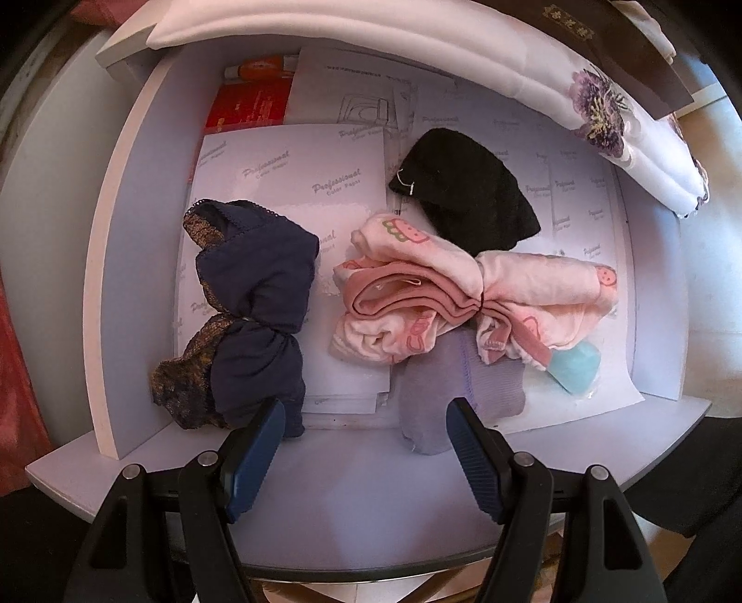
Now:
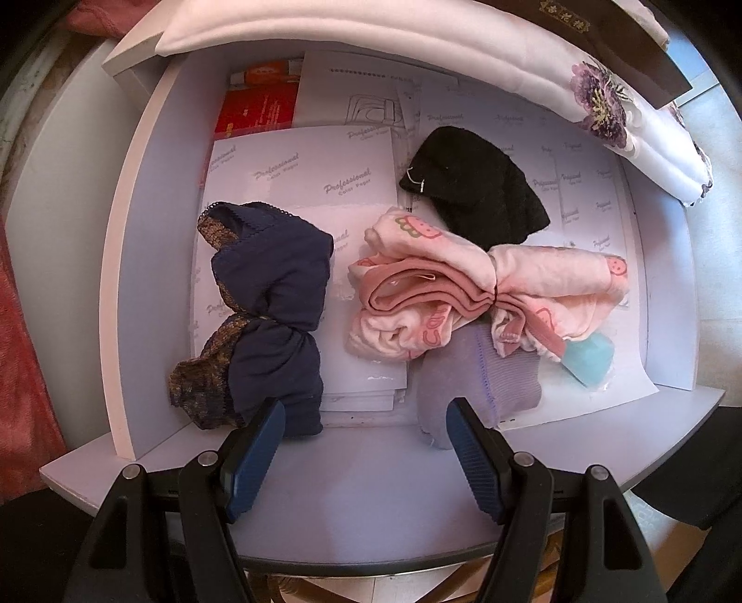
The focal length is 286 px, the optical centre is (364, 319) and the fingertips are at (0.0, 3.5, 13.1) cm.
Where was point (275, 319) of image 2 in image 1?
[258, 321]
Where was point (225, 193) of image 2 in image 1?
[213, 189]
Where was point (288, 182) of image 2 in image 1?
[277, 181]
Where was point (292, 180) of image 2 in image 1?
[281, 178]
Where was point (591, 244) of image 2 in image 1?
[581, 252]
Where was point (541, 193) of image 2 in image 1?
[533, 199]
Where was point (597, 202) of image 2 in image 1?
[589, 209]
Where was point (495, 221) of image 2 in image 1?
[485, 228]
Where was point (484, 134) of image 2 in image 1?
[478, 138]
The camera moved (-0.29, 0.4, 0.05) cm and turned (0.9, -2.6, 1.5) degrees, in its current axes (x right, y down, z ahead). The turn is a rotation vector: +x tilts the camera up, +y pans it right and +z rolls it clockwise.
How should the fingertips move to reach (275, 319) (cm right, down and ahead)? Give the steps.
In image 1: (258, 321)
Lens distortion: small
Corrected for the turn = (258, 321) rotated by (-0.9, 2.6, -1.5) degrees = (273, 328)
Disparity in y = 328 − 319 = 9 px, too small to triangulate
Depth ≈ 14.5 cm
Right of the camera ≈ -4.7 cm
Down from the camera ≈ 0.0 cm
Offset = (right, down, depth) − fingertips = (-4.7, 0.0, 14.5) − (0.0, 3.5, 13.1) = (-4.7, -3.5, 1.4) cm
Between the fingers? no
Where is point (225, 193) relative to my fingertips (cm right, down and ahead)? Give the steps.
In image 1: (213, 189)
Lens distortion: too large to triangulate
Depth ≈ 16.1 cm
Right of the camera ≈ -9.3 cm
Down from the camera ≈ -8.4 cm
Offset = (right, down, depth) − fingertips = (-9.3, -8.4, 16.1) − (0.0, 3.5, 13.1) = (-9.3, -11.9, 3.0) cm
Between the fingers? no
